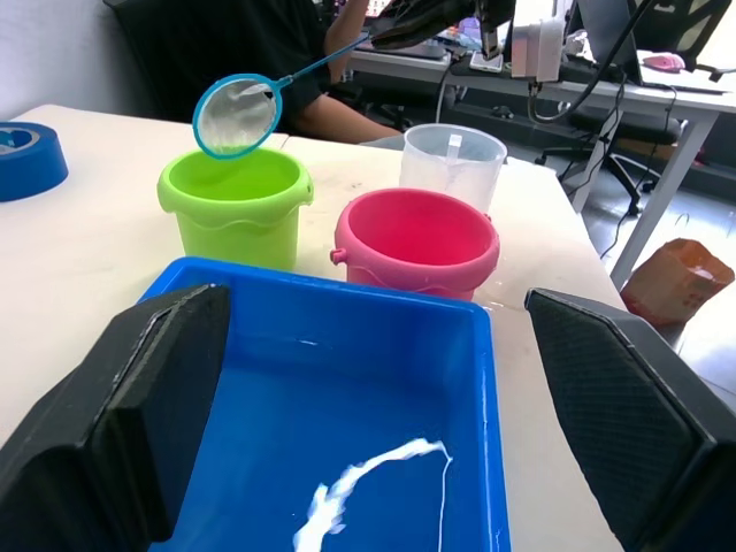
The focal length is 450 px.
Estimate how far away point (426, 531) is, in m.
0.206
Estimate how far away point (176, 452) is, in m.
0.067
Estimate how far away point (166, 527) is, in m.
0.064
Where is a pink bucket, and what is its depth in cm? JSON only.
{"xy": [403, 238], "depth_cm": 35.6}
